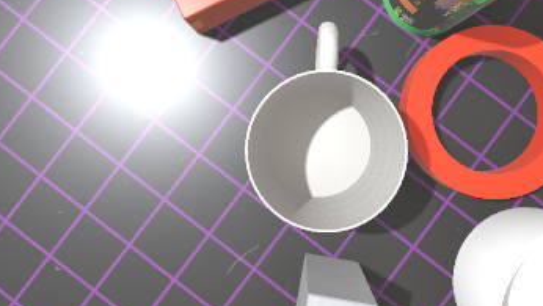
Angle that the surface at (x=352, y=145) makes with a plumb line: 90 deg
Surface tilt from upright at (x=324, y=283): 0 deg
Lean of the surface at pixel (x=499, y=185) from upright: 90 deg
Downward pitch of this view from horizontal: 86 deg
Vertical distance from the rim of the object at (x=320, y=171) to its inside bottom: 78 mm
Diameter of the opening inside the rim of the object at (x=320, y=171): 76 mm
